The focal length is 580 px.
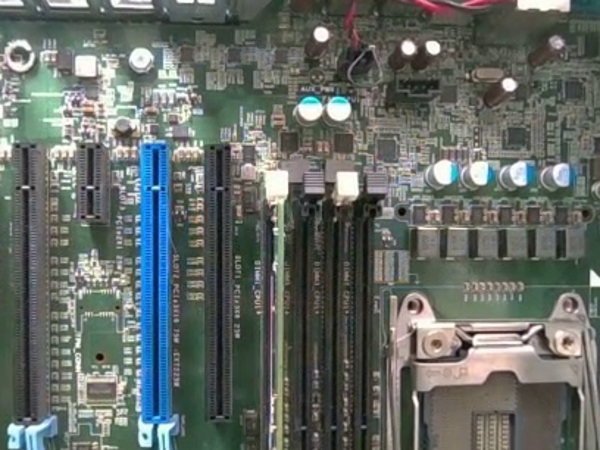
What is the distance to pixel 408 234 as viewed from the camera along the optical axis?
0.204 m

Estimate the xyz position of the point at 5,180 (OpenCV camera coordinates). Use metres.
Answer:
(-0.098, -0.015, 0.186)

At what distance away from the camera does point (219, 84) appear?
7.83 inches

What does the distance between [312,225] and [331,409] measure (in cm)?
6.3

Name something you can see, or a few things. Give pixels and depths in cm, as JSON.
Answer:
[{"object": "open processor socket", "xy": [500, 419], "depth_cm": 20.2}]

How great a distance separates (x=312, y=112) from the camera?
19.5 cm

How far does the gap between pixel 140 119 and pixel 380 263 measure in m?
0.095

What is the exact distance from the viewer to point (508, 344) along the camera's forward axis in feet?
0.660

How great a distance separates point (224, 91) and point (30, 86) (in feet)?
0.212

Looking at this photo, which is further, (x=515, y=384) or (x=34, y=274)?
(x=515, y=384)

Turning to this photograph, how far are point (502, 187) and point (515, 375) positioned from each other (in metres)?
0.065

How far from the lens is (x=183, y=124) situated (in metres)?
0.196

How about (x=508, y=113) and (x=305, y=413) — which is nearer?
(x=305, y=413)

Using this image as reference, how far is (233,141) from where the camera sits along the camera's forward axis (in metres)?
0.198

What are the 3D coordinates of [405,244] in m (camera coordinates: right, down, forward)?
(0.036, 0.007, 0.204)

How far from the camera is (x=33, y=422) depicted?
17.3 centimetres

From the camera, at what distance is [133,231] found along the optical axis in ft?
0.627

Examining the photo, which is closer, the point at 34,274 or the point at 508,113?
the point at 34,274
